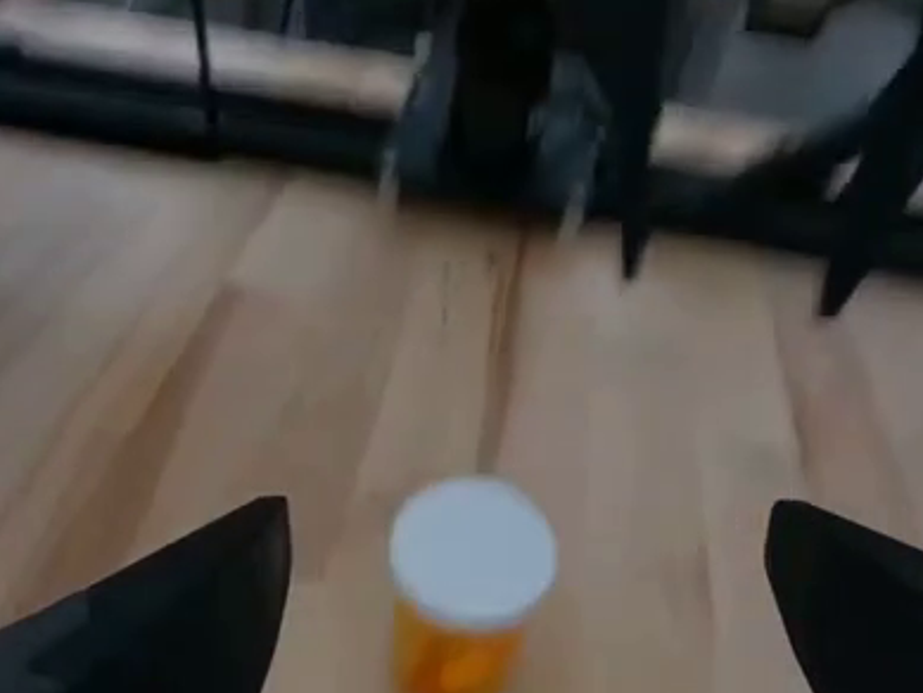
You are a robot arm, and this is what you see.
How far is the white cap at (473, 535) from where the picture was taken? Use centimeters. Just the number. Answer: 20.6
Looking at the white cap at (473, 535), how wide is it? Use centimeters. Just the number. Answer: 4.4
